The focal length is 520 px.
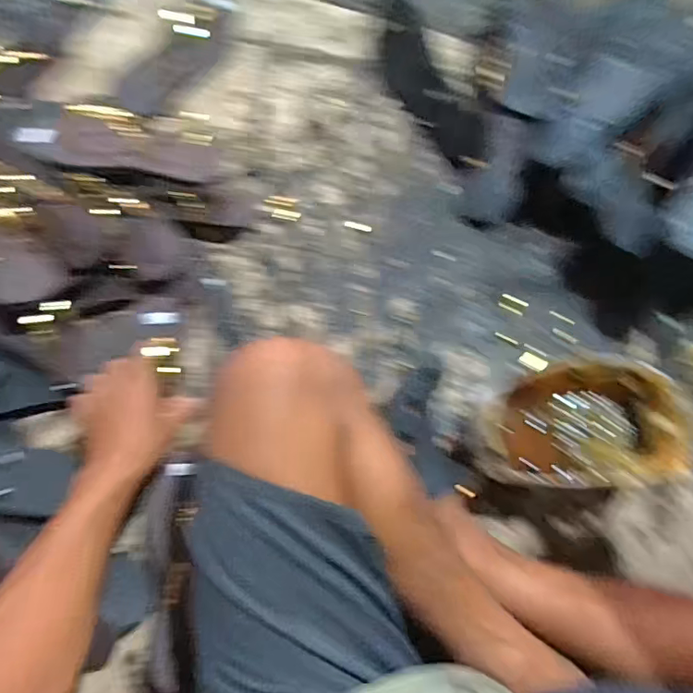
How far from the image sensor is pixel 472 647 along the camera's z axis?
44.4 cm

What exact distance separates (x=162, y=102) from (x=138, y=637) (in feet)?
2.240

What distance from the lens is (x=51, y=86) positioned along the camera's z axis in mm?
736

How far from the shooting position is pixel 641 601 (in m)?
0.450

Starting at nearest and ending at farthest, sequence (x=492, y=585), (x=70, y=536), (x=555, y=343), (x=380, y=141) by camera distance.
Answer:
(x=70, y=536) < (x=492, y=585) < (x=555, y=343) < (x=380, y=141)

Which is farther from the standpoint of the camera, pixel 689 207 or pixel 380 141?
pixel 380 141

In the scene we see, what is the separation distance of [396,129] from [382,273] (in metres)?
0.213

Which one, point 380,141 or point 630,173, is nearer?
point 630,173

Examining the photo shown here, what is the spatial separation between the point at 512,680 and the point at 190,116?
747mm

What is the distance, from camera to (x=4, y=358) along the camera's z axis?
586 millimetres

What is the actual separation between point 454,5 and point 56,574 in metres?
0.869

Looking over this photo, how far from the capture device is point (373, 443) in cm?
42.8

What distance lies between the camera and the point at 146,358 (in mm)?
556

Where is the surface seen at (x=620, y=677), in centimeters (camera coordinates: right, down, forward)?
(23.0, 27.9, 43.4)

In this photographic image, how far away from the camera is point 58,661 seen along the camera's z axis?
34.3cm

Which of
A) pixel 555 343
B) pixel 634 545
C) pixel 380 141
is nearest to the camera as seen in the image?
pixel 634 545

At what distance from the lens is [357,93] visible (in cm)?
74.0

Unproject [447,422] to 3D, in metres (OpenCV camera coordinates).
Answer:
(0.120, 0.090, 0.610)

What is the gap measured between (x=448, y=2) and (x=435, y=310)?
0.492 meters

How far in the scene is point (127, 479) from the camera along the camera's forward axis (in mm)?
453

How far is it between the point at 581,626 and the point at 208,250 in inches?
22.56

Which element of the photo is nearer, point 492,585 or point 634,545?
point 492,585

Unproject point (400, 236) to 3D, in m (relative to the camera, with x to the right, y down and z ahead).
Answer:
(0.071, -0.146, 0.681)
